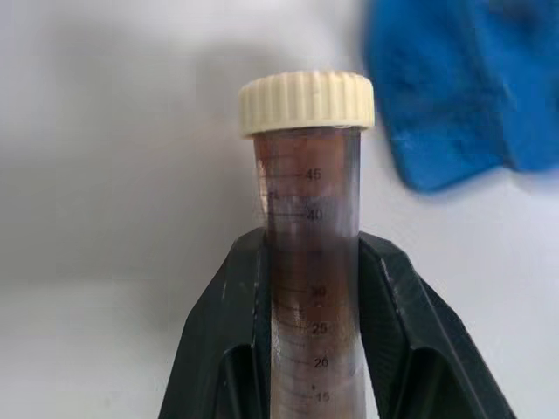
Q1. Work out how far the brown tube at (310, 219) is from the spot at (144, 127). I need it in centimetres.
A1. about 6 centimetres

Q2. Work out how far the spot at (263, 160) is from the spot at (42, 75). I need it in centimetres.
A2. about 7 centimetres

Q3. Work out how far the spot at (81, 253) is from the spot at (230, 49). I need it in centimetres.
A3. about 8 centimetres

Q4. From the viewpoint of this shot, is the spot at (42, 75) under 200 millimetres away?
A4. yep

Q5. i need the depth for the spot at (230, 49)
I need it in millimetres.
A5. about 109 millimetres

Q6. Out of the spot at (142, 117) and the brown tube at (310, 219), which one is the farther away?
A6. the spot at (142, 117)

